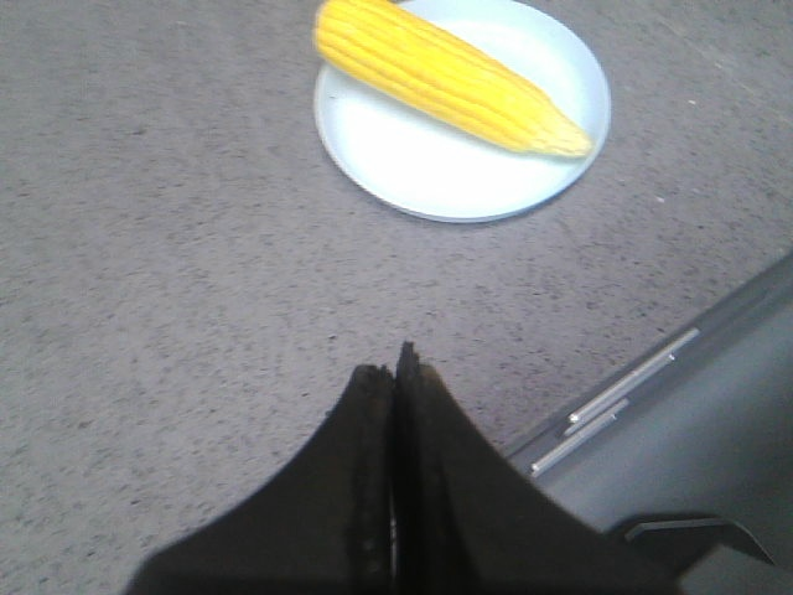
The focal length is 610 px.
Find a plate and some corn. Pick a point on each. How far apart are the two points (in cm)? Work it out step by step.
Plate: pixel (423, 166), depth: about 37.8 cm
Corn: pixel (373, 40), depth: about 35.9 cm
Difference across the image: about 7.7 cm
Depth difference = 37.8 - 35.9 = 1.9 cm
Distance = sqrt(difference across the image^2 + depth difference^2) = sqrt(7.7^2 + 1.9^2) = 7.9 cm
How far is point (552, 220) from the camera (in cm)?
36.2
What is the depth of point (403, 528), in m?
0.091
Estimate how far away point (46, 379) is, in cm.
32.9
